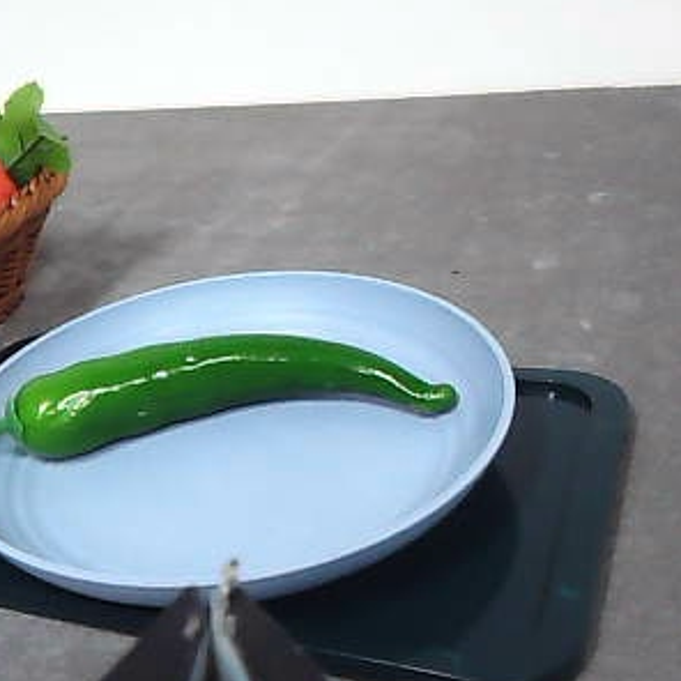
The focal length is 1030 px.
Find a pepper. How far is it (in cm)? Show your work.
Pixel: (72, 410)
Opposite edges: (5, 412), (401, 366)
Size in the image = √((401 - 5)² + (412 - 366)²) = 399 px
Actual size ≈ 14.7 cm
Depth = focal length · actual size / size in the image = 1030 · 14.7 / 399 = 37.9 cm
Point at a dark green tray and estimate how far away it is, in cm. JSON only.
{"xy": [481, 613], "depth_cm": 29.5}
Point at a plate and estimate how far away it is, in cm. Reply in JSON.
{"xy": [302, 491], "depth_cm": 35.1}
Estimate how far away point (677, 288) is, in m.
0.448
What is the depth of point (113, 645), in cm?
31.1
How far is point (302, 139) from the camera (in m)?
0.701
